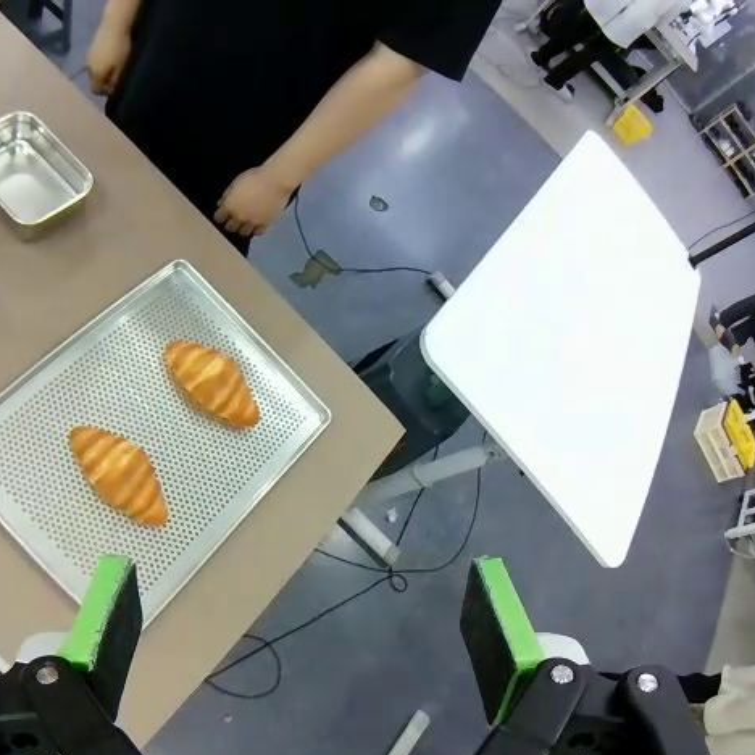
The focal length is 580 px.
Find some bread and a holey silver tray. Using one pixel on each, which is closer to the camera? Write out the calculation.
Bread: pixel (116, 467), depth: about 61.8 cm
Holey silver tray: pixel (105, 379), depth: about 68.8 cm
Depths: 61.8 < 68.8
Answer: bread
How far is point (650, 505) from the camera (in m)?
2.461
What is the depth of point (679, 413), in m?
2.826
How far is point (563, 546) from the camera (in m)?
2.113
